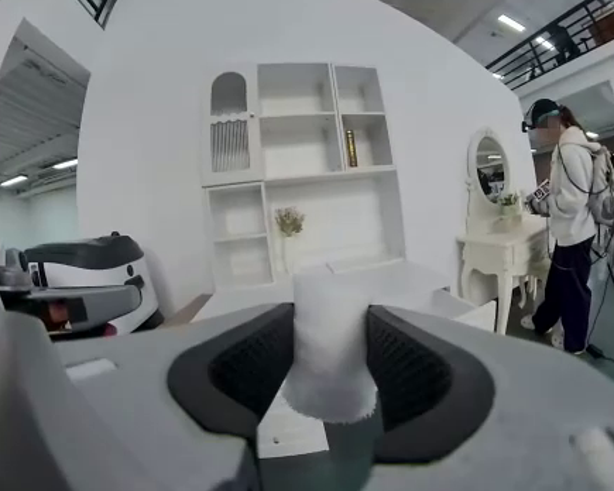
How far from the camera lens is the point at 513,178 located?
4.468 ft

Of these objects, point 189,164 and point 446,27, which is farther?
point 446,27

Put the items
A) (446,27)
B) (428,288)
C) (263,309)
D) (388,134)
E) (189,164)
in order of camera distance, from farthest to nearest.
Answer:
(446,27), (189,164), (388,134), (428,288), (263,309)

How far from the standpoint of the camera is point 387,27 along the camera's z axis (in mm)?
1045

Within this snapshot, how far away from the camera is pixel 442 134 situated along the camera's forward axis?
1236 millimetres

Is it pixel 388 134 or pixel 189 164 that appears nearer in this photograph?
pixel 388 134

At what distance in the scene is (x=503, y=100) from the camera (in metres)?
1.24

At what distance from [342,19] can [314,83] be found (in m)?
0.68

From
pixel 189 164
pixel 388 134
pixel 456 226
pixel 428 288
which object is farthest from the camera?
pixel 456 226

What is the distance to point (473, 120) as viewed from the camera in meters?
1.24

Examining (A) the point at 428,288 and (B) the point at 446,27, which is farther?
(B) the point at 446,27

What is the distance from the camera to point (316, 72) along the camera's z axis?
0.95 m

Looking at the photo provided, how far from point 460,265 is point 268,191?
4.929 ft

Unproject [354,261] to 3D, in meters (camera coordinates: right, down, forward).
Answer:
(0.271, 0.097, 1.212)

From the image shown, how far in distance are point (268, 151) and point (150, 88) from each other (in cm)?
90.9

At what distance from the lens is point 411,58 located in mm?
1108

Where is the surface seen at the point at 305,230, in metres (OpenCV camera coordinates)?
(-0.009, -0.086, 1.259)

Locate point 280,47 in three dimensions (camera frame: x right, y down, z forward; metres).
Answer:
(-0.214, -1.247, 1.016)

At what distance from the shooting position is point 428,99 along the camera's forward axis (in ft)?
3.86

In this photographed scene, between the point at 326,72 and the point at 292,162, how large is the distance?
0.55 meters

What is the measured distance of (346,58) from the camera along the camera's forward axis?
3.515ft

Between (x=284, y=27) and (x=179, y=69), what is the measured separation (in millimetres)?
751

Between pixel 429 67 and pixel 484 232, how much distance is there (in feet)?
4.49
